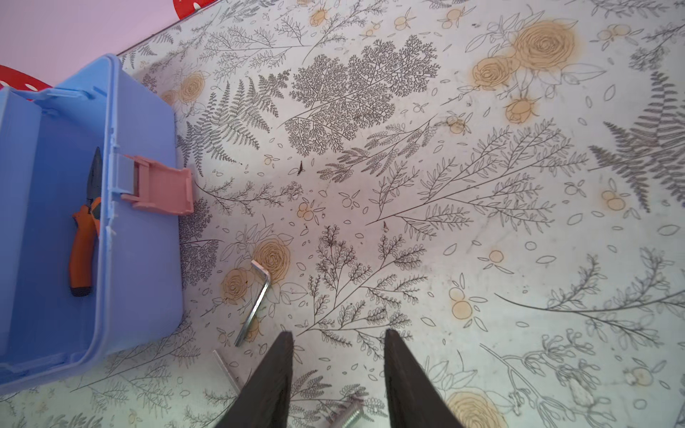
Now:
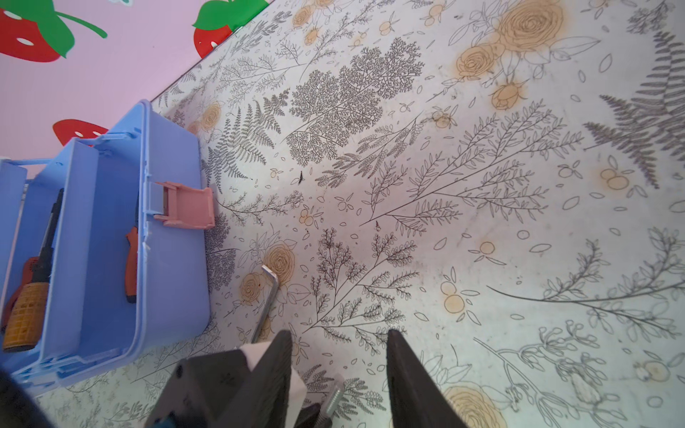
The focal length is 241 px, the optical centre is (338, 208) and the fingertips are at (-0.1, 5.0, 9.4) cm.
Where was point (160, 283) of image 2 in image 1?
[126, 275]
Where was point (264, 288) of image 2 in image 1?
[253, 285]
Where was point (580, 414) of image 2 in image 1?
[576, 417]
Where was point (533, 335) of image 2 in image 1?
[537, 342]
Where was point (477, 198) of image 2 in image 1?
[488, 207]
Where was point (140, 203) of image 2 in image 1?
[104, 178]
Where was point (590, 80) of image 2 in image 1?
[596, 106]
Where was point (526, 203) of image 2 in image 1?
[535, 216]
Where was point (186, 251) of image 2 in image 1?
[157, 239]
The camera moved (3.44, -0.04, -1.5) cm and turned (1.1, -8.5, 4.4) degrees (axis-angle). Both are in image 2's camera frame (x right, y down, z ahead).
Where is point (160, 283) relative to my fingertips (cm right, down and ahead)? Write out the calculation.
Same point in image 1: (126, 275)
Lens distortion: small
With the camera's turn undone = (126, 275) rotated by (-1.1, 8.5, -4.4) degrees = (187, 286)
Parallax in x = 187 − 160 = 27 px
Pixels from centre = 187 − 338 = -151 px
Depth = (focal length × move right − pixels from centre × move ahead) / parallax = (241 × 3.44 − (-151) × (-1.5)) / 27 = (829.04 − 226.5) / 27 = 602.54 / 27 = 22.3 cm
Right of the camera ≈ -16.6 cm
Down from the camera ≈ 6.5 cm
Offset = (right, down, depth) − fingertips = (-16.6, 6.5, 22.3) − (-0.1, 5.0, 9.4) = (-16.5, 1.5, 12.9) cm
Would the fingertips close on that exact spot? no
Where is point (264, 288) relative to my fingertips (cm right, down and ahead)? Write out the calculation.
Same point in image 1: (253, 285)
Lens distortion: small
With the camera's turn undone = (253, 285) rotated by (-1.1, 8.5, -4.4) degrees = (297, 292)
Parallax in x = 297 − 264 = 33 px
Pixels from centre = 297 − 338 = -41 px
Depth = (focal length × move right − pixels from centre × move ahead) / parallax = (241 × 3.44 − (-41) × (-1.5)) / 33 = (829.04 − 61.5) / 33 = 767.54 / 33 = 23.3 cm
Right of the camera ≈ -7.1 cm
Down from the camera ≈ 7.2 cm
Offset = (right, down, depth) − fingertips = (-7.1, 7.2, 23.3) − (-0.1, 5.0, 9.4) = (-7.0, 2.2, 13.9) cm
Would the fingertips close on that exact spot? no
